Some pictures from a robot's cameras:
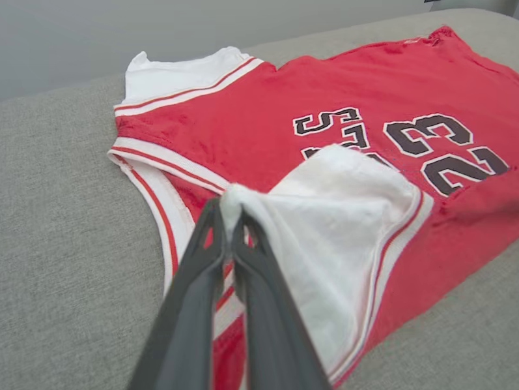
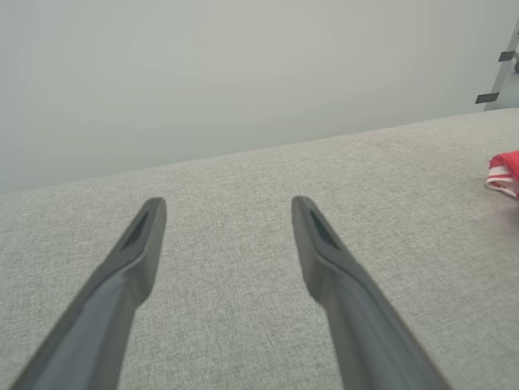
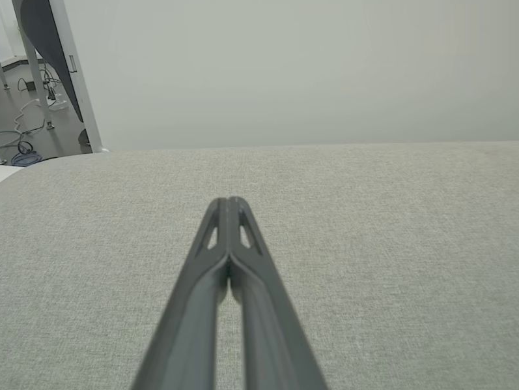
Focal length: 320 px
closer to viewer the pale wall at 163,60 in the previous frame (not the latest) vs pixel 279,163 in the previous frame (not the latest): Pixel 279,163 in the previous frame (not the latest).
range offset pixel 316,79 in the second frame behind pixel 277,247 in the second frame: 37.7 cm.
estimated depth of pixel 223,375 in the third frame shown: 20.1 cm.
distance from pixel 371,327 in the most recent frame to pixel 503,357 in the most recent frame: 8.0 cm.
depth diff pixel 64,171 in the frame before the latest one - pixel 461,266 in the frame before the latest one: 32.1 cm.
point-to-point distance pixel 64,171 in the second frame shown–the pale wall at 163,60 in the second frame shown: 27.7 cm.
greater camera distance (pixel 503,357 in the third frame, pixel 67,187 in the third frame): Pixel 67,187 in the third frame.
